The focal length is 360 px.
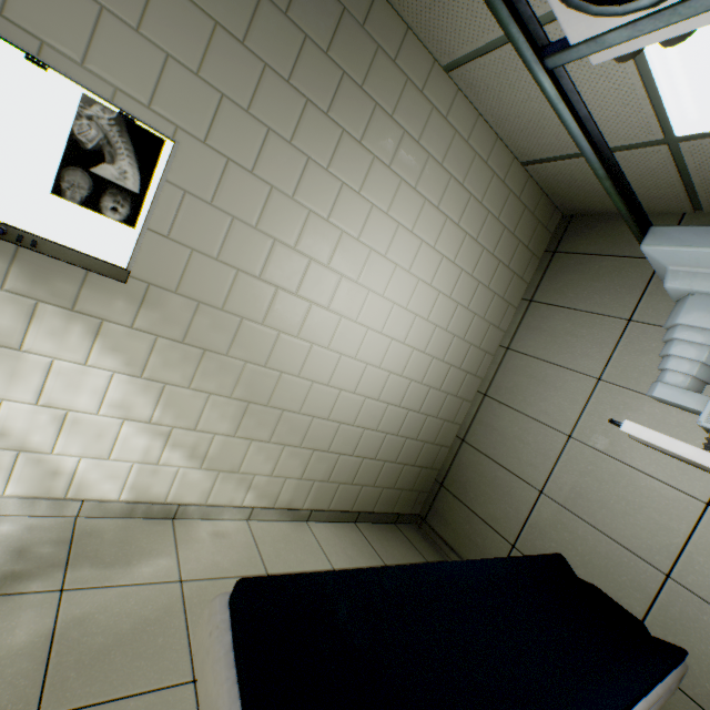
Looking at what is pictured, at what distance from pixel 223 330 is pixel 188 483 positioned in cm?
101

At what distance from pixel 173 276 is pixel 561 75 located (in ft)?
6.21

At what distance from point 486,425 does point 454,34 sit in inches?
112

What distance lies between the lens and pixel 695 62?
5.28 ft

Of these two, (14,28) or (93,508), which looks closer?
(14,28)

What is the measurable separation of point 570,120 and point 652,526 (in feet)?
7.85

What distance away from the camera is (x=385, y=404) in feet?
9.52

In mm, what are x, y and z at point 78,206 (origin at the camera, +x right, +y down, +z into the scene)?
(-1181, -632, 1515)

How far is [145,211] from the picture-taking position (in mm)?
1638

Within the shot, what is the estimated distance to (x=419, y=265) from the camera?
2660mm

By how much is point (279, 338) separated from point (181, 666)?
63.8 inches

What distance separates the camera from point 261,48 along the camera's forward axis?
5.77ft

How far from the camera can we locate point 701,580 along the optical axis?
200 centimetres

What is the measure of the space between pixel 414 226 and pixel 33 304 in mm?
2203

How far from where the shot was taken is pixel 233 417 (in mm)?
2266

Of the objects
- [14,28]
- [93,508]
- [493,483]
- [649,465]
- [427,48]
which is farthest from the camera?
[493,483]

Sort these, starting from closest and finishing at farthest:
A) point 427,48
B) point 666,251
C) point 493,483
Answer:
point 666,251 < point 427,48 < point 493,483

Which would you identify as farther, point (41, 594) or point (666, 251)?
point (666, 251)

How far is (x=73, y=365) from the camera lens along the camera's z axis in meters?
1.76

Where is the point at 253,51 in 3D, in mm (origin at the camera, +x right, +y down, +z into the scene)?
(-500, -1493, 1747)

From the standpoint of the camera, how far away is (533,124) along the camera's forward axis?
239cm

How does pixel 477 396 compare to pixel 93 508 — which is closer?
pixel 93 508

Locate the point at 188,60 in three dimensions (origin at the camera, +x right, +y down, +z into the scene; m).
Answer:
(-0.77, -1.35, 1.63)
